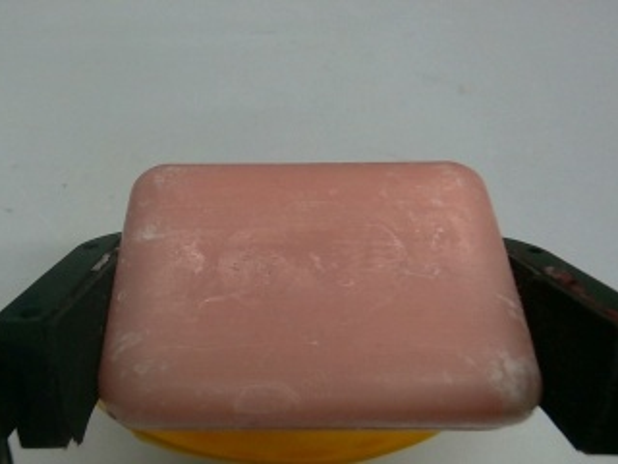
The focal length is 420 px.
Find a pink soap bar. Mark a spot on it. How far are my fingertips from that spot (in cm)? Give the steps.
Where the fingertips would meet: at (300, 256), depth ≈ 11.2 cm
Pink soap bar: at (315, 312), depth ≈ 7.1 cm
Forward = object depth - fingertip depth = 7.1 - 11.2 = -4.1 cm
Right of the fingertips ≈ -0.1 cm
Down from the fingertips ≈ 0.7 cm
Straight-line distance = √(forward² + right² + down²) = √((-4.1)² + (-0.1)² + 0.7²) = 4.2 cm
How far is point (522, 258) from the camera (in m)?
0.081
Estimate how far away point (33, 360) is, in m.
0.063
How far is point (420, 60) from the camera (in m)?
0.268
